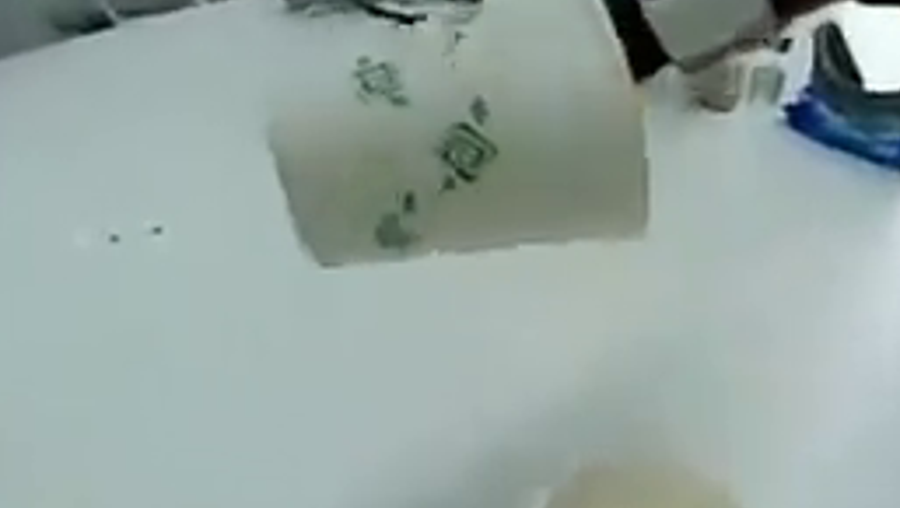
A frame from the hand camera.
Input: Length of the paper cup at (488, 124) in centimeters? No need to be exact. Spell it out.
Output: nine centimetres
